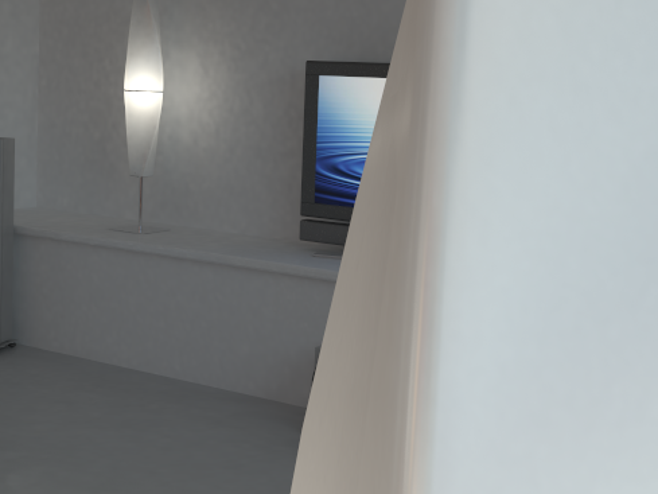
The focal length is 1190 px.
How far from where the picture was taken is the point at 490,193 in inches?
11.3

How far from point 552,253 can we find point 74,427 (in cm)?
492

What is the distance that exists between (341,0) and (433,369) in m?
5.68

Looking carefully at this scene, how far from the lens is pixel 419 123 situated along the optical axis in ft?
0.97

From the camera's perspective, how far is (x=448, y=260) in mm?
286

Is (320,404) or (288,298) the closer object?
(320,404)

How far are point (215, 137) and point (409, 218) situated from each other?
610cm

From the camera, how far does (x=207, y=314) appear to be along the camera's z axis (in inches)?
225

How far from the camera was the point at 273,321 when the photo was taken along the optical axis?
5504mm

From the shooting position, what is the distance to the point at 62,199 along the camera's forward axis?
6997 mm

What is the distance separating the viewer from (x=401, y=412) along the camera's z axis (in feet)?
0.95

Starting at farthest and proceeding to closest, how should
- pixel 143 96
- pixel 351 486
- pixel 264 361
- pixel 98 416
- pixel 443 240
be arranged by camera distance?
pixel 143 96
pixel 264 361
pixel 98 416
pixel 351 486
pixel 443 240

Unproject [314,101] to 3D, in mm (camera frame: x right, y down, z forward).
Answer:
(-71, -696, 5684)

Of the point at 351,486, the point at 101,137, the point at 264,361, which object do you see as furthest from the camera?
the point at 101,137

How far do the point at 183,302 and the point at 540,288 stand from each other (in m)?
5.56

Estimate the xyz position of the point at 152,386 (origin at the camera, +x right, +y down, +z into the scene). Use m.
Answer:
(-0.84, 0.66, 5.69)

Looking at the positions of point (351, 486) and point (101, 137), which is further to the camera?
point (101, 137)

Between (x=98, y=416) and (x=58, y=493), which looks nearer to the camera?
(x=58, y=493)

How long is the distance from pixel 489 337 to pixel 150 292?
5.69 metres

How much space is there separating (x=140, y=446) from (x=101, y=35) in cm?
280

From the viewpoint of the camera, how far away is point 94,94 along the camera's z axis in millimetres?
6779

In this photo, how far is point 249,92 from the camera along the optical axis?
20.3 ft

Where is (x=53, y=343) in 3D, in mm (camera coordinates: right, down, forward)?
(-1452, 508, 6299)
